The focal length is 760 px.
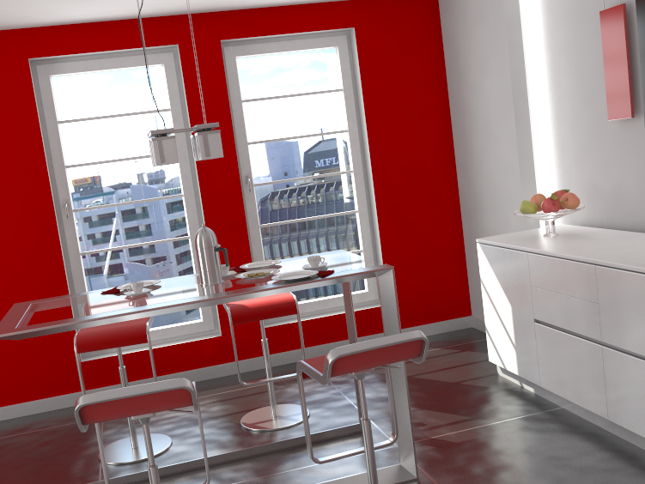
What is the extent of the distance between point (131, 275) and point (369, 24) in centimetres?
254

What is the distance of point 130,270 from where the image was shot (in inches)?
215

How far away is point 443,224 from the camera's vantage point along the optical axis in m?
5.95

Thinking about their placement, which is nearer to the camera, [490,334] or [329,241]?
[490,334]

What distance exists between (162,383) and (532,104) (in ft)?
11.6

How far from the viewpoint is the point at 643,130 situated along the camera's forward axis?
4.14m

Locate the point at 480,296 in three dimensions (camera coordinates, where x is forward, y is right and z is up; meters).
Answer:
(5.88, 1.22, -0.42)

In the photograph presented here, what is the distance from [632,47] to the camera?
412 cm

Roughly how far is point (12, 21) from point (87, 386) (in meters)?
2.50

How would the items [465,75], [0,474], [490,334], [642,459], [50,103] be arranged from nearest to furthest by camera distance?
[642,459], [0,474], [490,334], [50,103], [465,75]

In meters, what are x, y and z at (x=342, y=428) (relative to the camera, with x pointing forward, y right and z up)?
(4.13, 0.11, -1.02)

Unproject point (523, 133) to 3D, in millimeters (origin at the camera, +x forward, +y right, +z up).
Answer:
(5016, 1314, 711)

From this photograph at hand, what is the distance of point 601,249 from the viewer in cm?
382

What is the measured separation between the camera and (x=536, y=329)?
4.20m

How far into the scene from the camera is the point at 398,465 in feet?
11.7

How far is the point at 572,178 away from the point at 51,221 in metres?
3.46

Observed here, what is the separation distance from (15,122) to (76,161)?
1.56 feet

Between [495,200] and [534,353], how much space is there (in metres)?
1.48

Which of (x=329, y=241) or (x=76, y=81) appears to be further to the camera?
(x=329, y=241)

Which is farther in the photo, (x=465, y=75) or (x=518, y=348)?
(x=465, y=75)

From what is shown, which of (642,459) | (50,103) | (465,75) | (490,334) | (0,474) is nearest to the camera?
(642,459)

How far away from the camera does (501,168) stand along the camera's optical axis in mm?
5265

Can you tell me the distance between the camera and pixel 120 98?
17.6 feet
